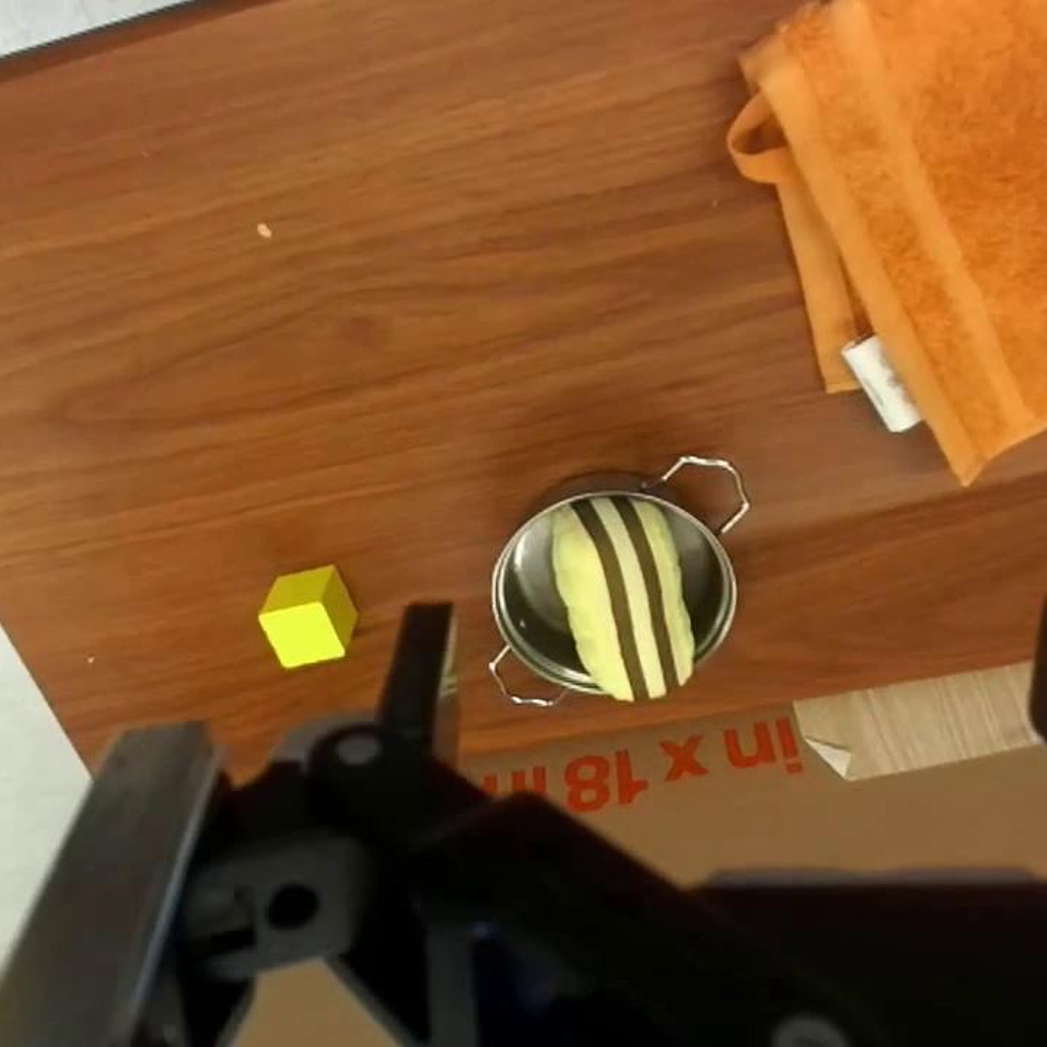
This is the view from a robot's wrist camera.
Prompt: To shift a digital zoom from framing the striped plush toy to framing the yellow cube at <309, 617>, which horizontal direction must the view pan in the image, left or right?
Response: Left.

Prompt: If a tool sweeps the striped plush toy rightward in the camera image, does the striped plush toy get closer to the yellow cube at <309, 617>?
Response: No.

